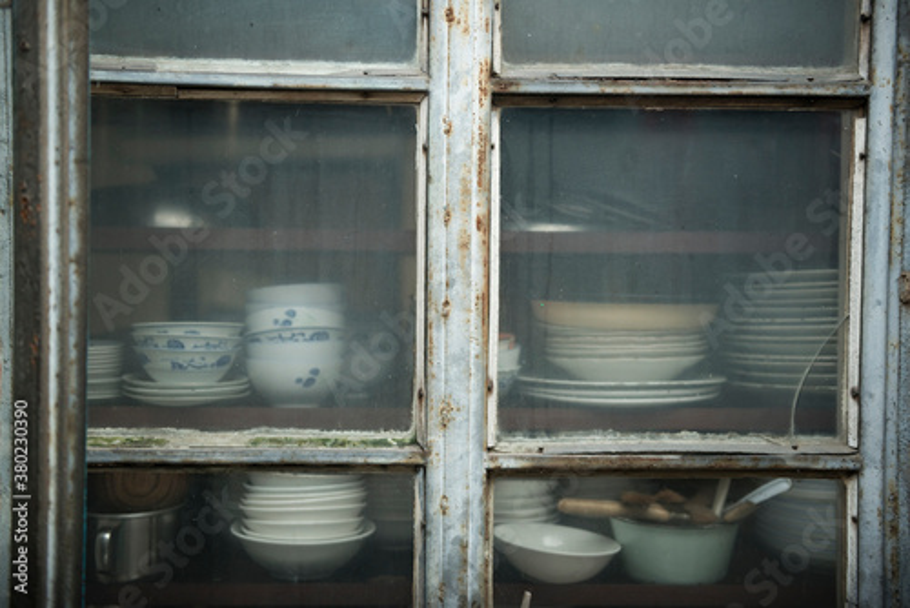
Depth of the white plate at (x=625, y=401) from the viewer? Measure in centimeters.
127.6
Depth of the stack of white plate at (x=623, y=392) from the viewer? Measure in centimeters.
128.0
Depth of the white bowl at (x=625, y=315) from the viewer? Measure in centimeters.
129.5
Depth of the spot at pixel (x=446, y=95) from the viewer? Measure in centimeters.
125.0
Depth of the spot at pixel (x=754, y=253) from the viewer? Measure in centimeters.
129.8
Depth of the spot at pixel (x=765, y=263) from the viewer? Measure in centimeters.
129.7
